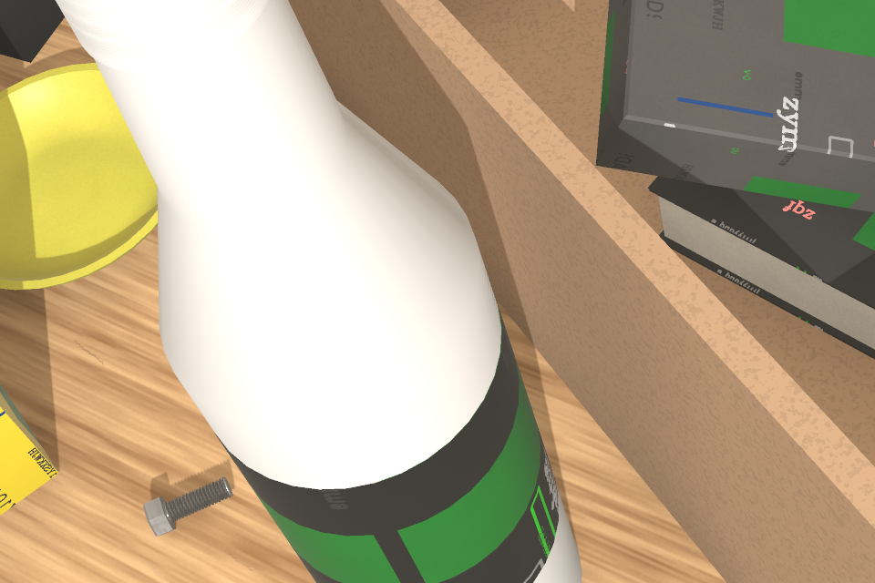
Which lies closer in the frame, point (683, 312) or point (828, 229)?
point (683, 312)

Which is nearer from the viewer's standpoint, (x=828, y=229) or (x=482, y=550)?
(x=482, y=550)

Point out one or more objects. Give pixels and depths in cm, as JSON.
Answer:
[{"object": "bowl", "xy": [67, 179], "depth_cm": 50.0}]

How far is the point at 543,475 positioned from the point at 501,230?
0.071m

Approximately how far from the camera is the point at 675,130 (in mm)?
371

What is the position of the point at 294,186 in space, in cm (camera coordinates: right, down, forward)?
(-2.2, -1.6, 24.5)

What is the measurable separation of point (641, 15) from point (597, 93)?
9.8cm

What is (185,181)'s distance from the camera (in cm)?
24.1

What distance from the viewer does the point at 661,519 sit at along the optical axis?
1.315 ft

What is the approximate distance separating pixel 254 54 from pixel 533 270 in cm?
16.6

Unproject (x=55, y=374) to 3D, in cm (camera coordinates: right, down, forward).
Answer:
(-11.1, 2.4, 46.5)

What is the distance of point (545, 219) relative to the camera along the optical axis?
343mm

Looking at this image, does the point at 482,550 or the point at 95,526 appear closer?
the point at 482,550

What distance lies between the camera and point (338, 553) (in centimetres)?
31.9

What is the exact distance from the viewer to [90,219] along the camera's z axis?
48.9 cm

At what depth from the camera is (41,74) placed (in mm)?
511

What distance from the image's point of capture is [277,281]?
255 millimetres

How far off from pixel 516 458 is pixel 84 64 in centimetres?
25.1
